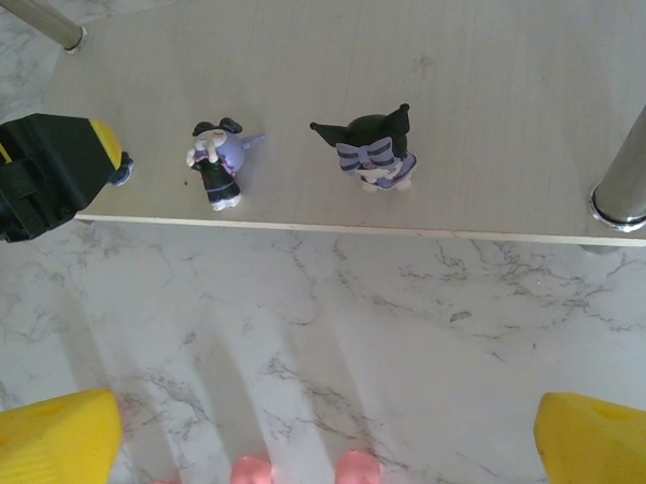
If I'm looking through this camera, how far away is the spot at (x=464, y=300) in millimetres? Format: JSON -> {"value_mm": 289}
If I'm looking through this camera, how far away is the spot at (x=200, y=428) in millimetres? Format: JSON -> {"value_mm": 340}
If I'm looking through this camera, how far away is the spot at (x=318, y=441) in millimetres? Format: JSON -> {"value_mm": 302}
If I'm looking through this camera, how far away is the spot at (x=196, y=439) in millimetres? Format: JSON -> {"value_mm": 339}
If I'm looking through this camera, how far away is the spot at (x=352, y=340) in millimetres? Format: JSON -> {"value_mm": 311}
